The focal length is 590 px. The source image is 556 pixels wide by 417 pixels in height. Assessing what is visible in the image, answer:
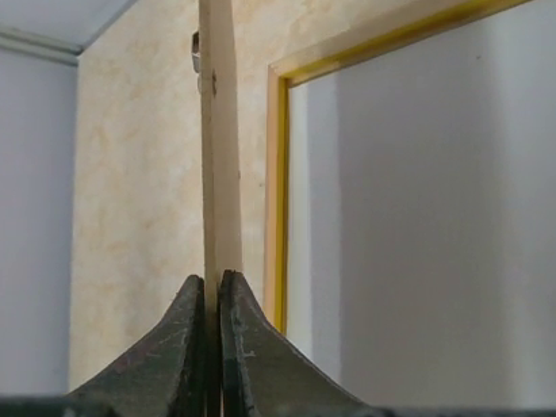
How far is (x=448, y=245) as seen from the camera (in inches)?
14.78

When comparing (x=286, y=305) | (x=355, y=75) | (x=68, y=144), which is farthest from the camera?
(x=68, y=144)

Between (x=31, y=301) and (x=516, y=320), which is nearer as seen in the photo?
(x=516, y=320)

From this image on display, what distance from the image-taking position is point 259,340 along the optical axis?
0.322 feet

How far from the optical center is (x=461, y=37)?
38.0cm

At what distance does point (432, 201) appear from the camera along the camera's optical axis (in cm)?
38.8

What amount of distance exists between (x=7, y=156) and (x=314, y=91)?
0.60m

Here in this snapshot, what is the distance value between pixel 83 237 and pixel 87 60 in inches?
11.02

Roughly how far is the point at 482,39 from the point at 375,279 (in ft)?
0.56

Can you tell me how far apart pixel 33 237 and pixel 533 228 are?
75.3cm

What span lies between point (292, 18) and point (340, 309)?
255 millimetres

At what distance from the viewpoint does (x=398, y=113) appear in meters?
0.41

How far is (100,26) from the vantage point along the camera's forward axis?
86.1 cm

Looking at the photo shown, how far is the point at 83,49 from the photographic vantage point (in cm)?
93.0

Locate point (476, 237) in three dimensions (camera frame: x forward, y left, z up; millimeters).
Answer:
(362, -119, -17)

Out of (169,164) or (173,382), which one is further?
(169,164)

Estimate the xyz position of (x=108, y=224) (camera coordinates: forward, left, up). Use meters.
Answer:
(0.766, 0.226, -0.021)

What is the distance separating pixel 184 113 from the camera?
0.64 meters

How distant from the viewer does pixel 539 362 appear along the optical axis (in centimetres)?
32.7

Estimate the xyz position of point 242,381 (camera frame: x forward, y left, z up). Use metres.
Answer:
(0.082, 0.005, -0.024)

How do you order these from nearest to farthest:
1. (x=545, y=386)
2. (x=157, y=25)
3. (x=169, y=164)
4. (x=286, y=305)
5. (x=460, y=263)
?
(x=545, y=386)
(x=460, y=263)
(x=286, y=305)
(x=169, y=164)
(x=157, y=25)

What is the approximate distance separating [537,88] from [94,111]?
2.180 ft
